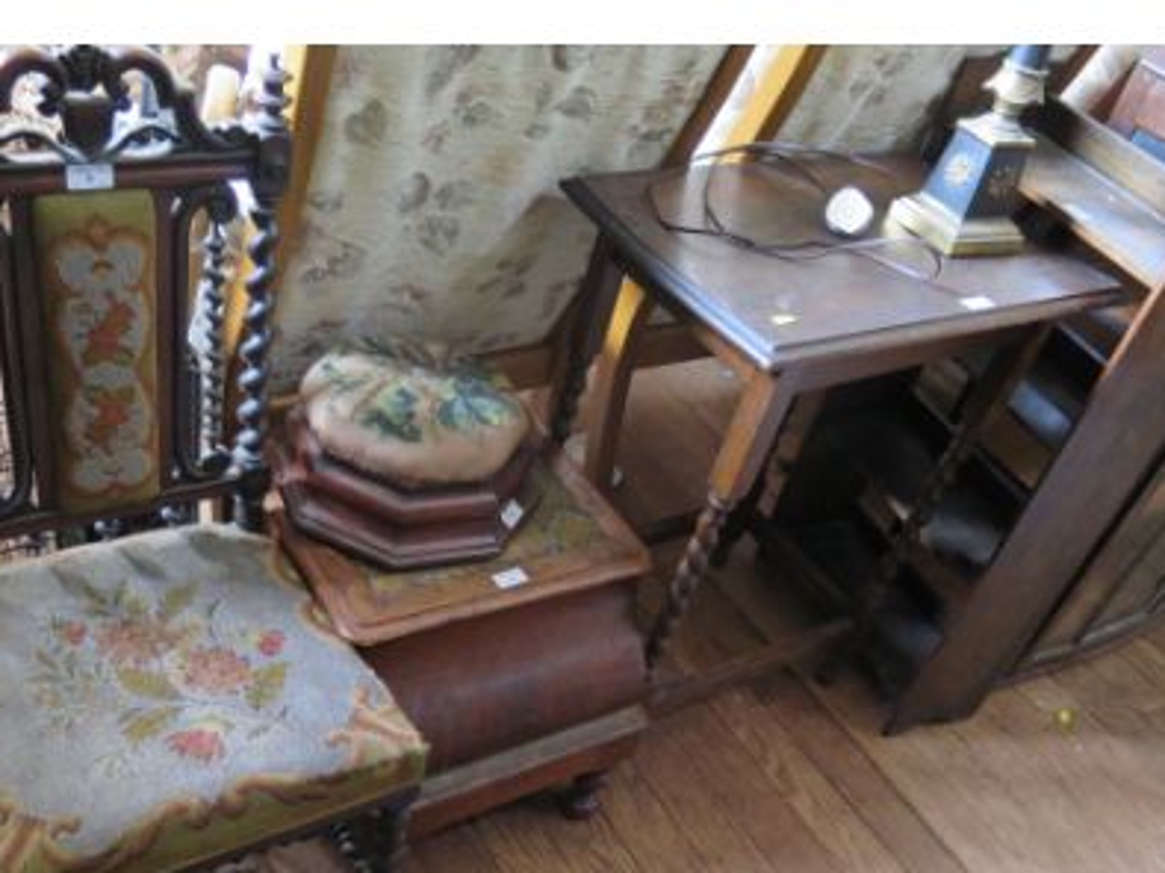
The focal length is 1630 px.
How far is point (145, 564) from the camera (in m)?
1.818
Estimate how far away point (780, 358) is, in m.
1.768
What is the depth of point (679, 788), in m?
2.254
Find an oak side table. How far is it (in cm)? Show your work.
Location: (797, 334)
Opposite edges: (555, 393), (1086, 263)
Size in the image = sqrt((1086 - 555)**2 + (393 - 263)**2) = 547 px
Physical size ~ 63.9 cm
Distance = focal length * physical size / size in the image = 1630 * 63.9 / 547 = 190.4 cm
